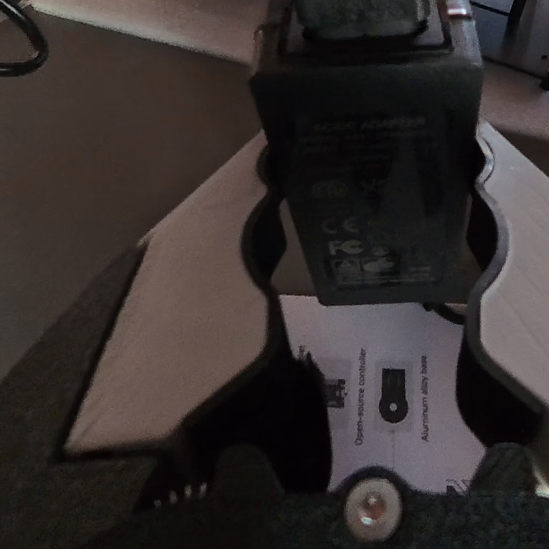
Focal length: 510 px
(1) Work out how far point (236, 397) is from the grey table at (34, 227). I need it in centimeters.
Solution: Roughly 17.2 cm in a straight line.
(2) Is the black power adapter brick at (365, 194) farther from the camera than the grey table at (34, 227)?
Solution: No.
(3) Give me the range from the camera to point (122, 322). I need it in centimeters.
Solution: Estimated at 8.5 cm.
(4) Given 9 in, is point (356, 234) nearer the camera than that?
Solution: Yes.
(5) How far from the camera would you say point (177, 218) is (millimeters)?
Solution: 103 mm from the camera.
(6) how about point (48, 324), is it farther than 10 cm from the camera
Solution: Yes.
